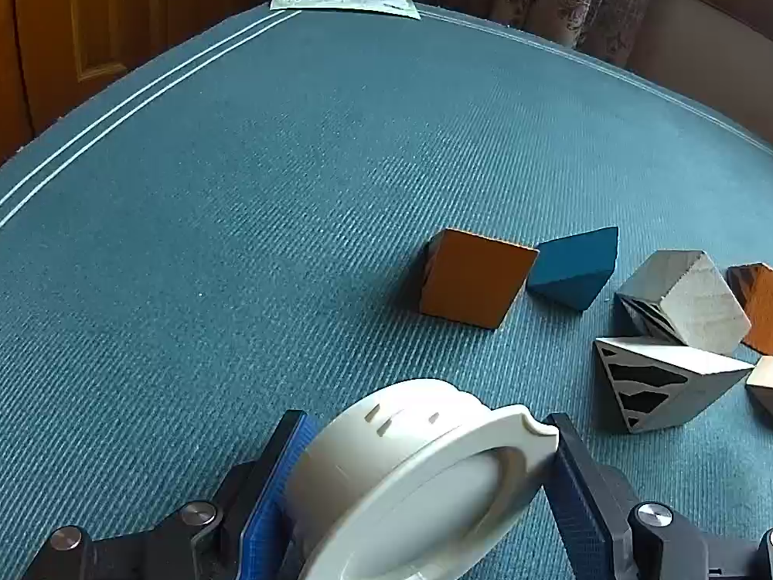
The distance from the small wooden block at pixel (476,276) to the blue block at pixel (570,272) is 4.9 cm.
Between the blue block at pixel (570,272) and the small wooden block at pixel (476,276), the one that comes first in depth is the small wooden block.
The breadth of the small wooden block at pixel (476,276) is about 3.1 cm.
